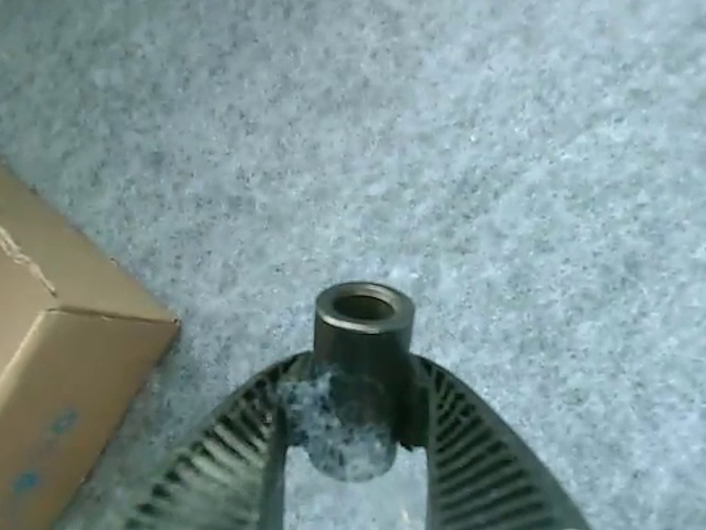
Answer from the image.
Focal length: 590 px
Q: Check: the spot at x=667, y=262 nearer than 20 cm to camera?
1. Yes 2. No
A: 1
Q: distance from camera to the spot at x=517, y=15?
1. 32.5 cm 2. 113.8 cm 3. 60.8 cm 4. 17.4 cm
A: 4
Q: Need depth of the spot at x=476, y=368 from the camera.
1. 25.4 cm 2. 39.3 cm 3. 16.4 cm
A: 3
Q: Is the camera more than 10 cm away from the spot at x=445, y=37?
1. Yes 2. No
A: 1
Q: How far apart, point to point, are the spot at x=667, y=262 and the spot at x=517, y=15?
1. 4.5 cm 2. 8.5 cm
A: 2
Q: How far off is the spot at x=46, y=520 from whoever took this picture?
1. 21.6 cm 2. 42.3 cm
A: 1
